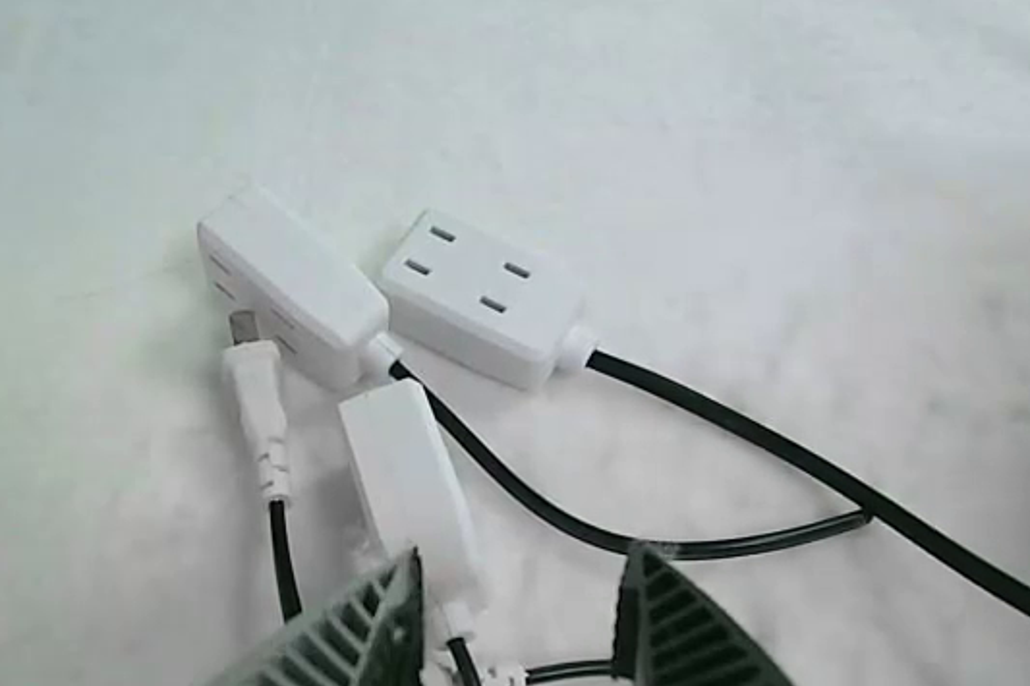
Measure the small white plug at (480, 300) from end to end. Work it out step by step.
Real span ≈ 4.9 cm
Edge pixels: (391, 261), (592, 350)
Span in pixels = √((592 - 391)² + (350 - 261)²) = 220 px
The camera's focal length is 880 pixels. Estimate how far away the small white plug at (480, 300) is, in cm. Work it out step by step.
Depth = focal length × real span / span in pixels = 880 × 4.9 / 220 = 19.6 cm
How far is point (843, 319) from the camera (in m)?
0.20
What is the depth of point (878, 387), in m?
0.20
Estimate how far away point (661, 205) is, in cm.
22.0
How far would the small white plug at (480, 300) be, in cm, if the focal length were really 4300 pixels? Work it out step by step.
Depth = focal length × real span / span in pixels = 4300 × 4.9 / 220 = 95.8 cm
